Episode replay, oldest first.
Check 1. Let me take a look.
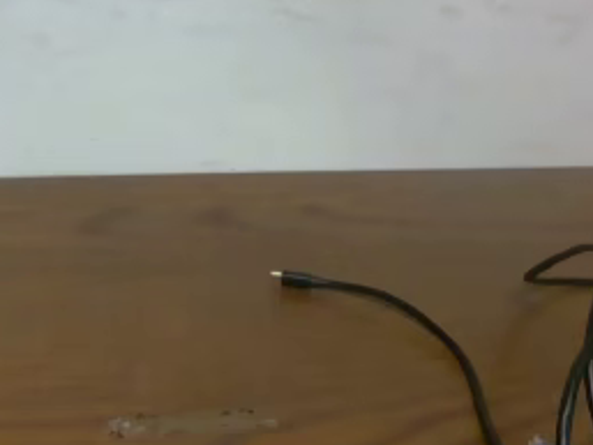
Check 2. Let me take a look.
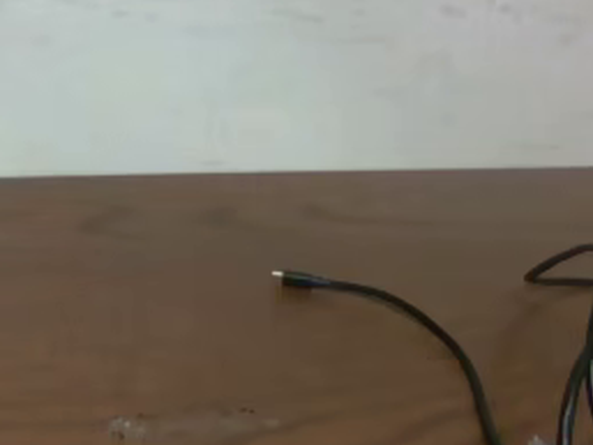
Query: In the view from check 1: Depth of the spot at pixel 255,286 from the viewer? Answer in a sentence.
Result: Relative to the camera, the spot at pixel 255,286 sits at a depth of 47.4 cm.
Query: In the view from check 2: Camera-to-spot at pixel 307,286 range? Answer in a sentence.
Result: Measured from the camera, the spot at pixel 307,286 is 48.1 cm away.
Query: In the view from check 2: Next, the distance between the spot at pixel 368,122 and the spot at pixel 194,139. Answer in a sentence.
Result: From the spot at pixel 368,122 to the spot at pixel 194,139 it is 14.2 cm.
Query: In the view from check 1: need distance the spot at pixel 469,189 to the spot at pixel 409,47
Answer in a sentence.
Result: The segment joining the spot at pixel 469,189 and the spot at pixel 409,47 has a length of 12.5 cm.
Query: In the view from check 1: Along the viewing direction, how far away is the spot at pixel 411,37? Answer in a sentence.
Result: The spot at pixel 411,37 is at a depth of 61.8 cm.
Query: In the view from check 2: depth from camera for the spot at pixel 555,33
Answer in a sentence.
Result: The range from the camera to the spot at pixel 555,33 is 64.2 cm.
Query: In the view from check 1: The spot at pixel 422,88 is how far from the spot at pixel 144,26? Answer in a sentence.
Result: Measured point to point, the spot at pixel 144,26 and the spot at pixel 422,88 are 22.9 cm apart.
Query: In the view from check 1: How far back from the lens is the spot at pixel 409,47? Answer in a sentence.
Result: The spot at pixel 409,47 lies at roughly 62.1 cm from the camera.
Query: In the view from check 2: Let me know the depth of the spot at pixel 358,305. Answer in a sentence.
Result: The image puts the spot at pixel 358,305 at a depth of 46.7 cm.
